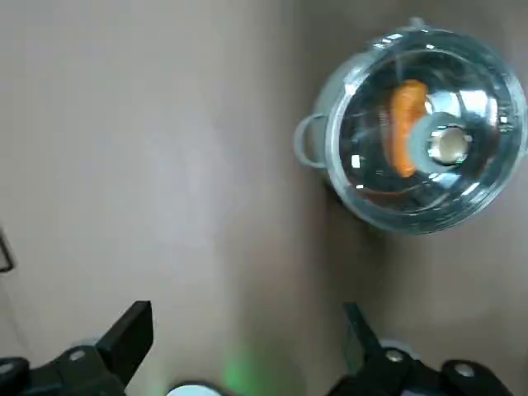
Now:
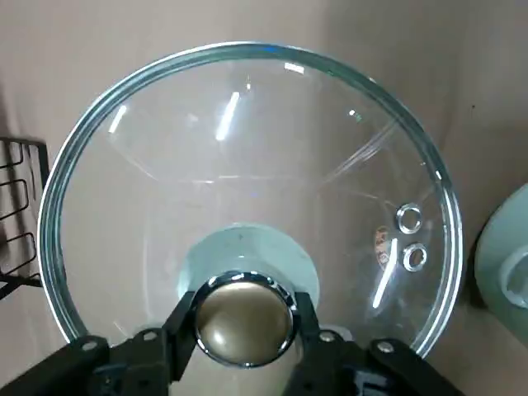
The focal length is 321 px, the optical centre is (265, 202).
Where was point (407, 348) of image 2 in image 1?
on the gripper
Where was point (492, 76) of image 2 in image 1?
[275, 12]
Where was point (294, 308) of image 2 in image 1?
moved
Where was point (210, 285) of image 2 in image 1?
moved
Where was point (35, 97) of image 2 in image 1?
out of view
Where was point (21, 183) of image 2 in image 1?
out of view
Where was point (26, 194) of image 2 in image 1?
out of view
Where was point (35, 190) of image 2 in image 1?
out of view
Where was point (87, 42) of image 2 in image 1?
out of view
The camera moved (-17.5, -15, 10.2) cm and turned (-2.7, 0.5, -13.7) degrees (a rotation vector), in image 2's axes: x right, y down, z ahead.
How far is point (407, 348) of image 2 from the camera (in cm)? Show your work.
Same point in image 1: it moves with the camera, so can't triangulate
Estimated depth ≈ 9.9 cm
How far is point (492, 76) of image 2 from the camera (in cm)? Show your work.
Same point in image 1: (275, 12)
Lens distortion: small
With the camera's turn undone = (275, 12) rotated by (2.7, -0.5, 13.7) degrees = (320, -1)
Parallax in x = 320 - 492 = -172 px
Pixels from centre = 320 - 265 = 55 px
Depth = (focal length × move right - pixels from centre × move ahead) / parallax = (321 × (-17.5) - 55 × 10.2) / (-172) = (-5617.5 - 561) / (-172) = -6178.5 / (-172) = 35.9 cm
